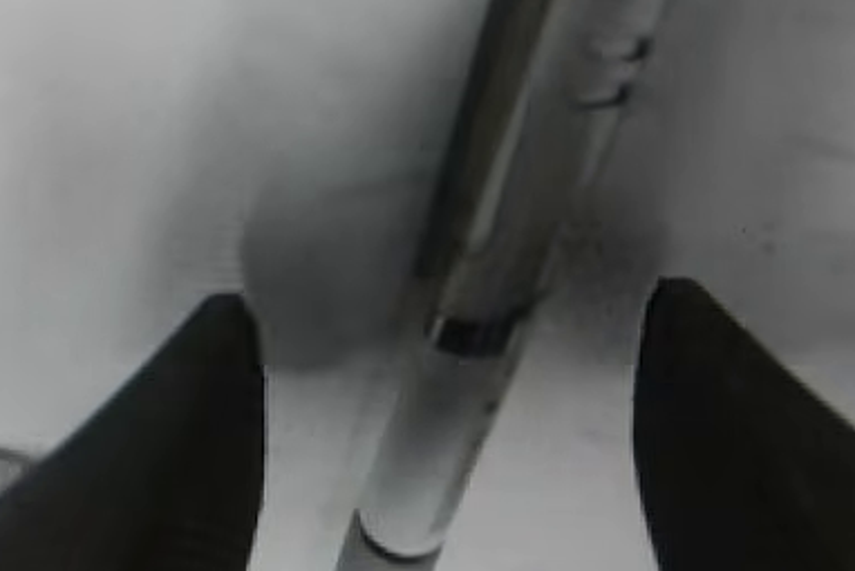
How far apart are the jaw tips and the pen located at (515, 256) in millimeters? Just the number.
15

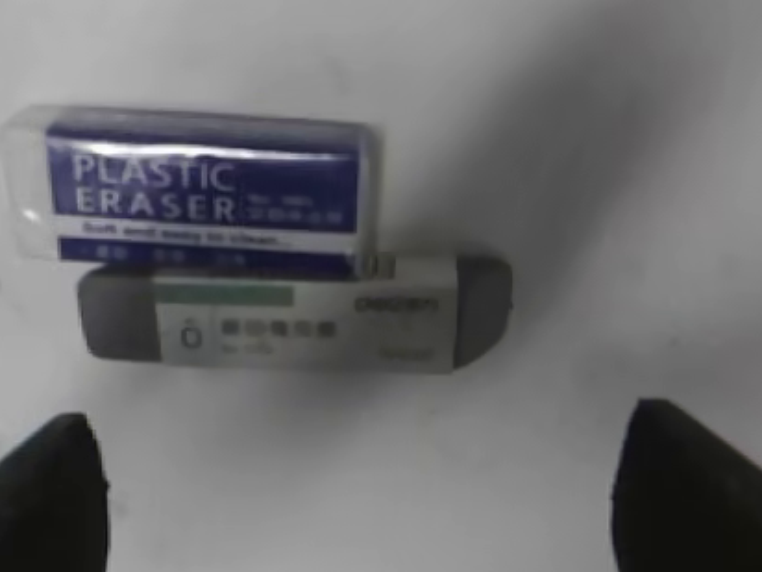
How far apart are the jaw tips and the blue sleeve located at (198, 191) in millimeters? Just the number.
45

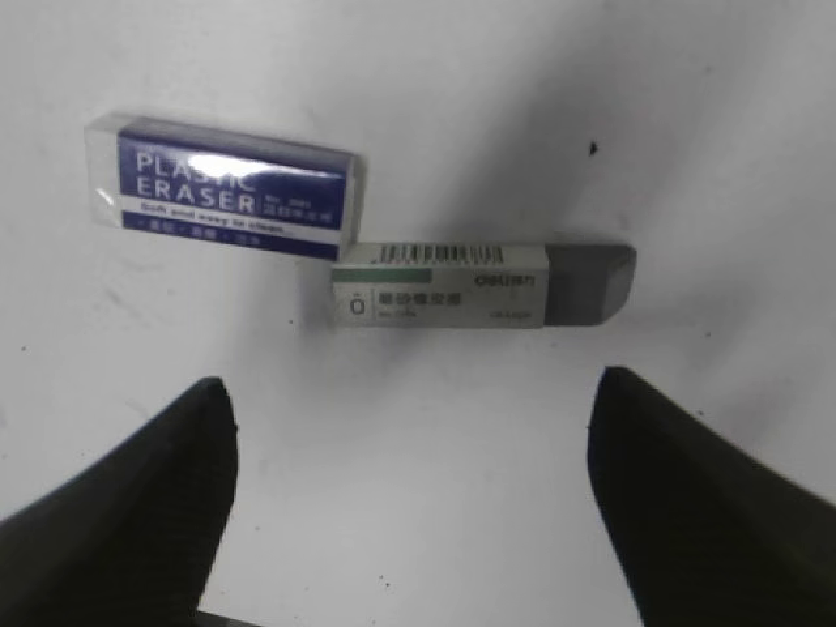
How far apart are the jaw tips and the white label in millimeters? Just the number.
34

